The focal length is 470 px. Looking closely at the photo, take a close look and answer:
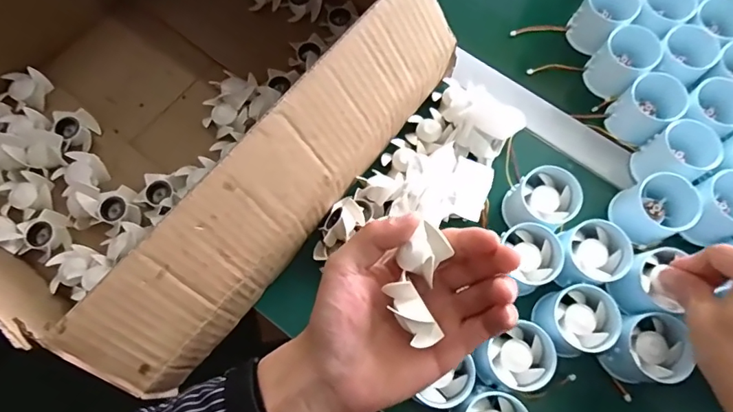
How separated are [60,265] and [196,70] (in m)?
0.224

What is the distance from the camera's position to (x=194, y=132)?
483mm

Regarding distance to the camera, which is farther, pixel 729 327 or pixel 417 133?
pixel 417 133

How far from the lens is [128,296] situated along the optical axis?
316 millimetres

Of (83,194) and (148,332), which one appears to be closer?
(148,332)

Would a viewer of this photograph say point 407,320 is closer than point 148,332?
Yes

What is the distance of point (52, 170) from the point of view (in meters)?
0.432

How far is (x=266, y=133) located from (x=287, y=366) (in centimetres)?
16.2

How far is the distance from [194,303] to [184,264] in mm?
33

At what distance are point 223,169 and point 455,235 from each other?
0.167 metres

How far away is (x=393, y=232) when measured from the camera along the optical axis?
0.289 meters

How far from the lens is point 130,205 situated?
1.369 feet

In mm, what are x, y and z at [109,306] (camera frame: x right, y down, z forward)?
(-169, 66, 312)

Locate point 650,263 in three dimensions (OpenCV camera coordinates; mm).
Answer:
(235, 47, 394)

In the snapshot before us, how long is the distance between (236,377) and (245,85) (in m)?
0.272

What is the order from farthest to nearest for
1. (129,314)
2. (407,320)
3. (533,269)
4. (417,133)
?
(417,133) > (533,269) > (129,314) > (407,320)

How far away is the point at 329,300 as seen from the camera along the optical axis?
0.290m

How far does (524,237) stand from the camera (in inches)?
16.08

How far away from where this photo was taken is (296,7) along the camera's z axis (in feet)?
1.628

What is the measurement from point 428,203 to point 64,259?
1.045 feet

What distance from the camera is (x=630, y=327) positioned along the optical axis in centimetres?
37.1

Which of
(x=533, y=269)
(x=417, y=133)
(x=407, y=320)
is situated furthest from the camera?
(x=417, y=133)

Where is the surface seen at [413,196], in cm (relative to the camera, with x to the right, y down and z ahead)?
(4.1, -0.8, 40.9)
